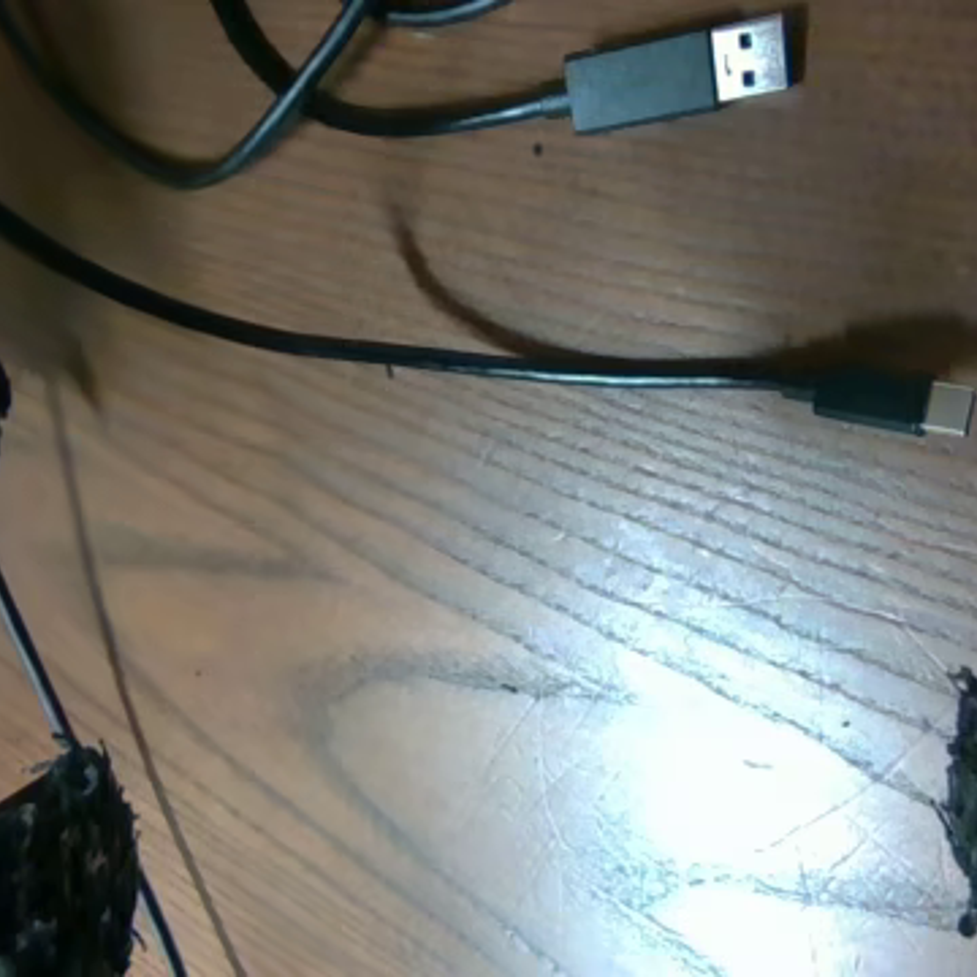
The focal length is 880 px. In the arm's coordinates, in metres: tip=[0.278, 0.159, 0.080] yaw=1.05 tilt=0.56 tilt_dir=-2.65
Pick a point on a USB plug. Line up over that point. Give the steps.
USB plug: at (674, 77)
Where the gripper would land: (726, 600)
Error right in the picture: about -0.010 m
Error up in the picture: about 0.098 m
Picture right, in the arm's axes = (cos(yaw), sin(yaw)) = (cos(1.05), sin(1.05)) = (0.498, 0.867)
Picture up, in the arm's axes = (-sin(yaw), cos(yaw)) = (-0.867, 0.498)
Move = error right * picture right + error up * picture up = -0.010 * (0.498, 0.867) + 0.098 * (-0.867, 0.498) = (-0.090, 0.040) m
Target = tip + move = (0.278, 0.159) + (-0.090, 0.040) = (0.188, 0.199) m
Distance to move = sqrt((-0.090)^2 + 0.040^2) = 0.098 m
Lined up before the move (within 0.02 m)? 0.098 >= 0.02, so no
